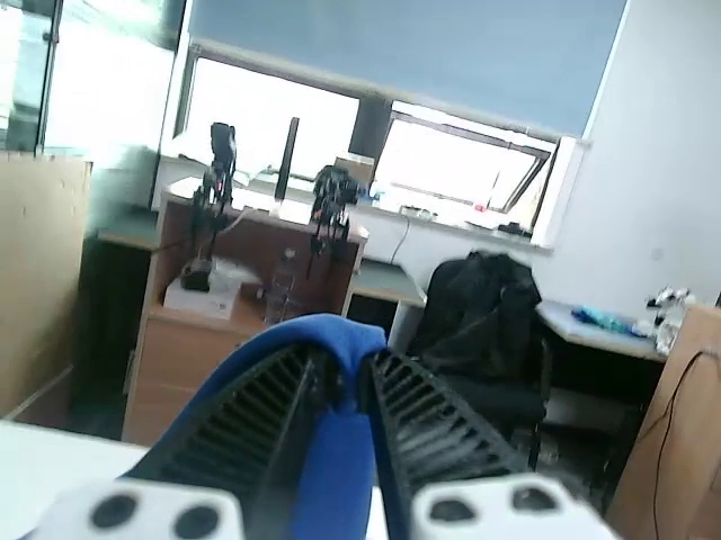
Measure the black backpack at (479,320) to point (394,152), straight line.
Approximately 0.935 meters.

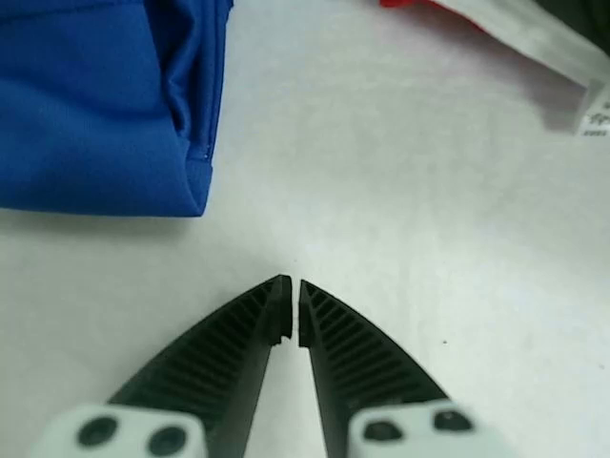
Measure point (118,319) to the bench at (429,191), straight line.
Approximately 0.102 meters.

